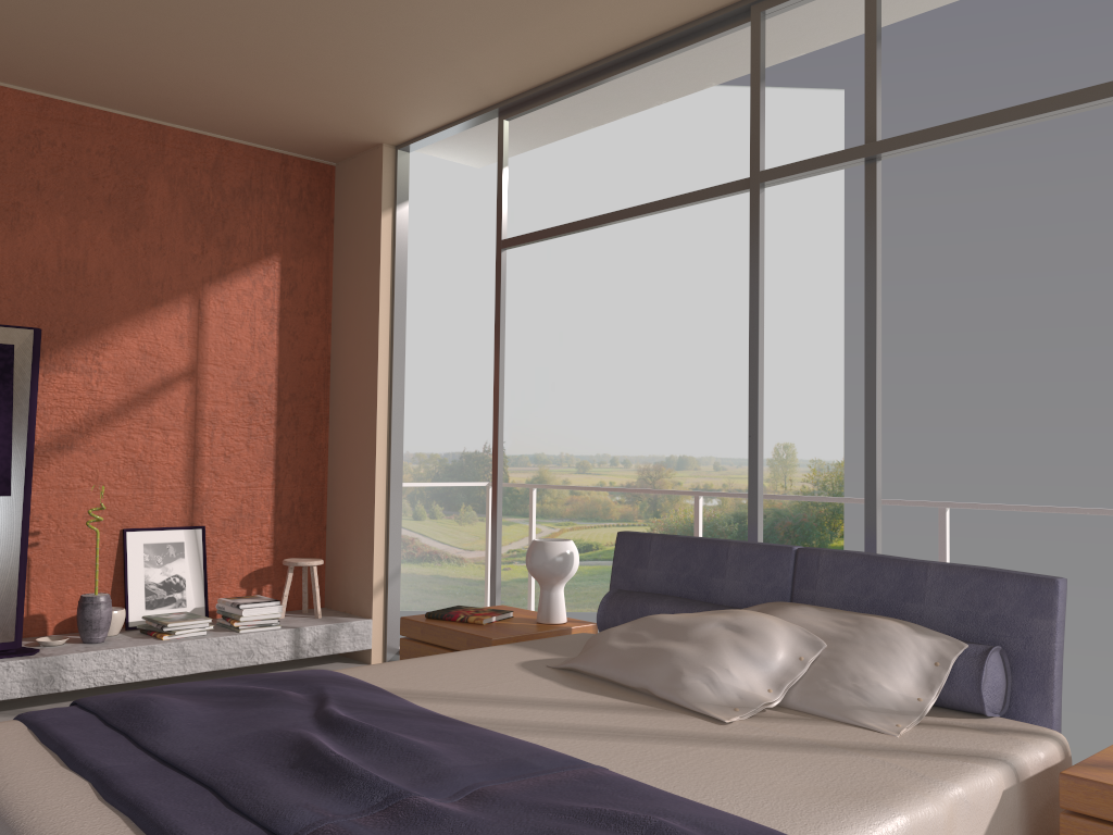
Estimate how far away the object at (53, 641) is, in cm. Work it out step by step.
Edge pixels: (34, 640), (68, 638)
Physical span: about 16.7 cm
Span in the image = sqrt((68 - 34)^2 + (640 - 638)^2) = 34 px
Focal length: about 960 px
Distance = focal length * physical span / span in the image = 960 * 16.7 / 34 = 471.5 cm
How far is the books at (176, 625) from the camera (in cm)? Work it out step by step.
Edge pixels: (140, 627), (212, 625)
Physical span: about 39.3 cm
Span in the image = sqrt((212 - 140)^2 + (627 - 625)^2) = 72 px
Distance = focal length * physical span / span in the image = 960 * 39.3 / 72 = 524.0 cm
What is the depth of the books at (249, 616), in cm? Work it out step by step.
Edge pixels: (217, 613), (281, 614)
Physical span: about 36.0 cm
Span in the image = sqrt((281 - 217)^2 + (614 - 613)^2) = 64 px
Distance = focal length * physical span / span in the image = 960 * 36.0 / 64 = 540.0 cm
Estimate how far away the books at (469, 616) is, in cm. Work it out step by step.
Edge pixels: (427, 611), (510, 617)
Physical span: about 35.0 cm
Span in the image = sqrt((510 - 427)^2 + (617 - 611)^2) = 83 px
Distance = focal length * physical span / span in the image = 960 * 35.0 / 83 = 404.8 cm
